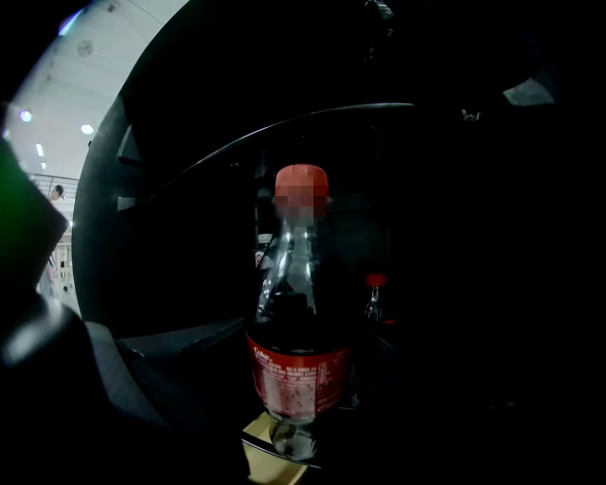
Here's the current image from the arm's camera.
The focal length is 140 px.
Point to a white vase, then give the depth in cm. This photo doesn't show any white vase.
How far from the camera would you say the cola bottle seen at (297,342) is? Looks like 5.7 centimeters.
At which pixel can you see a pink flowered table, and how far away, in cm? I can't see the pink flowered table here.
